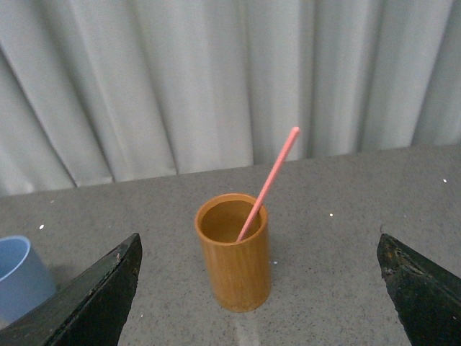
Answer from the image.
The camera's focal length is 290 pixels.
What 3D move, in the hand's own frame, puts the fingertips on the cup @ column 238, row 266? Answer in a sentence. The TCP reaches the cup @ column 238, row 266 after a tool-frame translation of 0.001 m left, 0.167 m down and 0.141 m forward.
